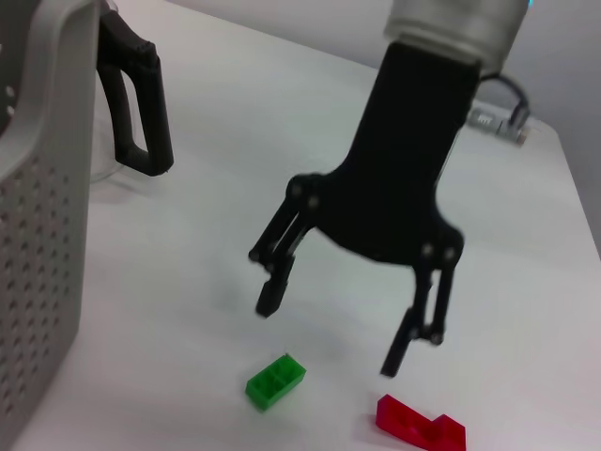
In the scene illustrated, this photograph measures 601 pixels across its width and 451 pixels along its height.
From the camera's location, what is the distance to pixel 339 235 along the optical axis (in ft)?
0.914

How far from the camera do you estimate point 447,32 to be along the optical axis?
23.7cm

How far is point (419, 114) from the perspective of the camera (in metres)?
0.250

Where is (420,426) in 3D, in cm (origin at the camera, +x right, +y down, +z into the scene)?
(6.8, 10.7, 31.4)

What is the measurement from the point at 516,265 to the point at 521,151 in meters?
0.215

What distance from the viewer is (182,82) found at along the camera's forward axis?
0.577 metres

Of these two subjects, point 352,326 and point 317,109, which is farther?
point 317,109

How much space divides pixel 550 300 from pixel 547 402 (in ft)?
0.343

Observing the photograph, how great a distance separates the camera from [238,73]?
0.621 meters

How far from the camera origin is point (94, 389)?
294mm

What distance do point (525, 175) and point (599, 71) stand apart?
202mm

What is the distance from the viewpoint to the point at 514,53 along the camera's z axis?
27.39 inches

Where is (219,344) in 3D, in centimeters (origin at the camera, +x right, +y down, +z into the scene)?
(-4.4, 6.7, 33.4)

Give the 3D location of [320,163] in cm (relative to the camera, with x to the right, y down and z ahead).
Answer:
(2.4, -6.0, 51.8)

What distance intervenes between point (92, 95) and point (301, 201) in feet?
0.351

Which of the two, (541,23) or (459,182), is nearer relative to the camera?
(459,182)

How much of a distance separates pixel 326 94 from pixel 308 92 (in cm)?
2.2

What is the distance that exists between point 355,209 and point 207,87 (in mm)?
354

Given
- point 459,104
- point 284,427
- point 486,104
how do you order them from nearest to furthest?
point 459,104, point 284,427, point 486,104

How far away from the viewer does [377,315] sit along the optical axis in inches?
15.10

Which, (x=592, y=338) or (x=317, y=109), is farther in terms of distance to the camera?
(x=317, y=109)

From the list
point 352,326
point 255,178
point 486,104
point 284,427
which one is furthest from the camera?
point 486,104

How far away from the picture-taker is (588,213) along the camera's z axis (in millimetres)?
783
